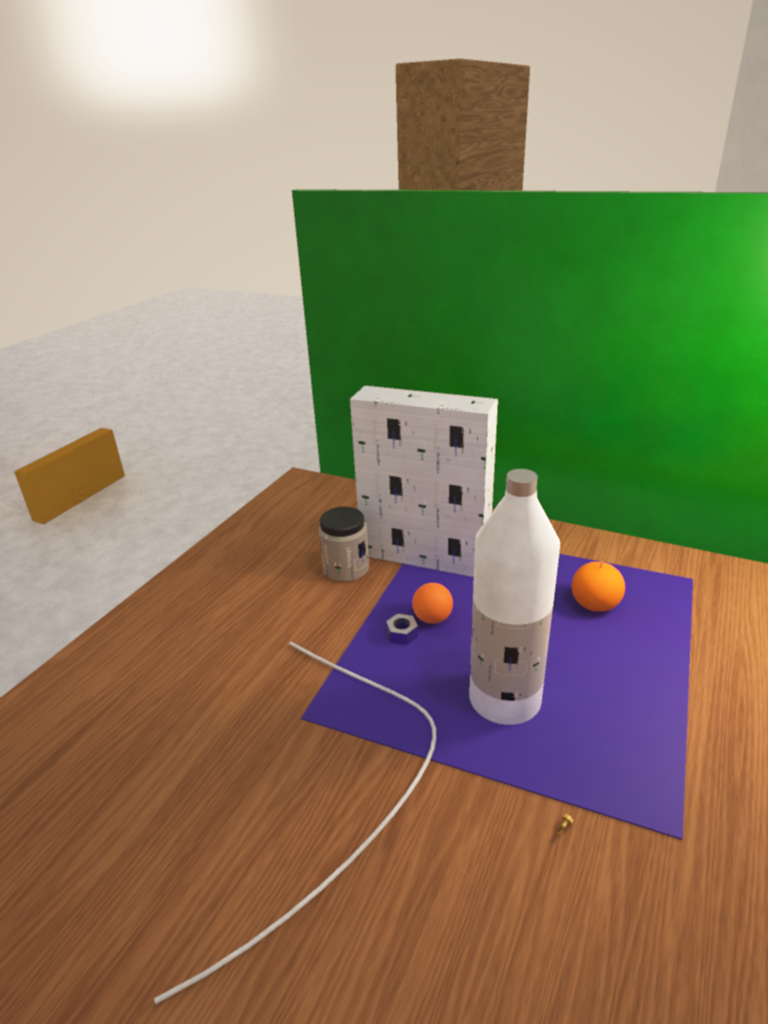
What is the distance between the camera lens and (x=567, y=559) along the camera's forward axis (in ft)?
3.498

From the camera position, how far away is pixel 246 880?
64.2cm

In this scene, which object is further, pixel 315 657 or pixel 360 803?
pixel 315 657

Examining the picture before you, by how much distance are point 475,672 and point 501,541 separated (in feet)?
0.631

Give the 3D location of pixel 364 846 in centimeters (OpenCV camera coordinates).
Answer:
(-1.9, 33.3, 66.1)

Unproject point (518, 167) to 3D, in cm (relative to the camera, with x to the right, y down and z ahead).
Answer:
(44.4, -113.6, 218.9)

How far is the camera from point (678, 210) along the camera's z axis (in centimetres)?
96.6

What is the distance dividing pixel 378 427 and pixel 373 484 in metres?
0.097

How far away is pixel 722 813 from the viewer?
682mm

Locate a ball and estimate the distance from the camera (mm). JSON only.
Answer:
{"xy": [432, 603], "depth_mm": 913}

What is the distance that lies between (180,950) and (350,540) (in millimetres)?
551

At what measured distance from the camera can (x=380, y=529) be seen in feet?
3.462

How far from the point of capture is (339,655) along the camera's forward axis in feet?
2.961

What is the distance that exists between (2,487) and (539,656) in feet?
9.851

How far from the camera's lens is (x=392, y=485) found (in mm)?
1004

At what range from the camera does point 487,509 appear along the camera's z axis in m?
0.991

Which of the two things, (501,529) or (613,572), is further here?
(613,572)

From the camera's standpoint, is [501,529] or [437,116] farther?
[437,116]
